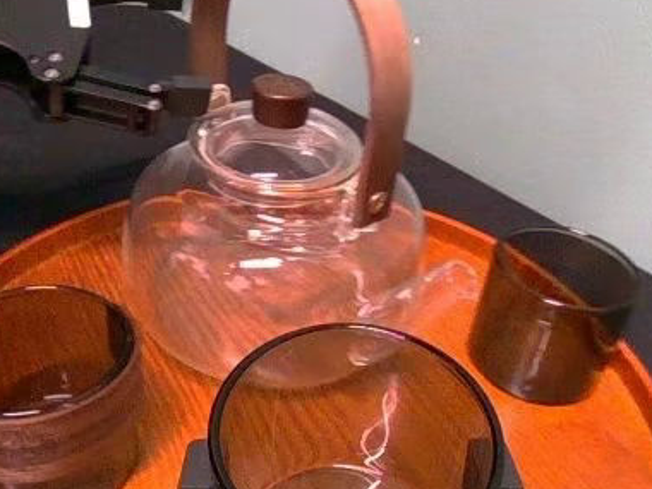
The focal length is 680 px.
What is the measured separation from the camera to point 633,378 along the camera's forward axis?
1.068 feet

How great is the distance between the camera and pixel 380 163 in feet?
0.853

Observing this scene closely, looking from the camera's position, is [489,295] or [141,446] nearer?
[141,446]

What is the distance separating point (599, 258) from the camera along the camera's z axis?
0.329 meters

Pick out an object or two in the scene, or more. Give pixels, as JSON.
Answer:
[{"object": "glass", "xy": [352, 431]}]

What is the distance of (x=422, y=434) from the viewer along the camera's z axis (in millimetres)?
190

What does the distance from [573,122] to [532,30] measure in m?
0.070

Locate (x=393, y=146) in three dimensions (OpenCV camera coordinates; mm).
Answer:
(26, -37, 259)

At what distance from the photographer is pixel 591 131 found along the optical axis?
0.455m

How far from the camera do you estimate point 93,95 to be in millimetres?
299

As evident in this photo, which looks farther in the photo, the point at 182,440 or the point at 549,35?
the point at 549,35

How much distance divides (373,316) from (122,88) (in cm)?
15.1

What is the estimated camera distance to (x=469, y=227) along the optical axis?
0.463 meters

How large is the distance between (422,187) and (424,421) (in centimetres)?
32.9

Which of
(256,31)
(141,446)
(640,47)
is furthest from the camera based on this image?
(256,31)

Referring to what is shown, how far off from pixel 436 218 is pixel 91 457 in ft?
0.852

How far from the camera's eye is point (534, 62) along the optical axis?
472 mm

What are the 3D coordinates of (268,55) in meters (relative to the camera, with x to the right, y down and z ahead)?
(-0.059, -0.194, 0.698)
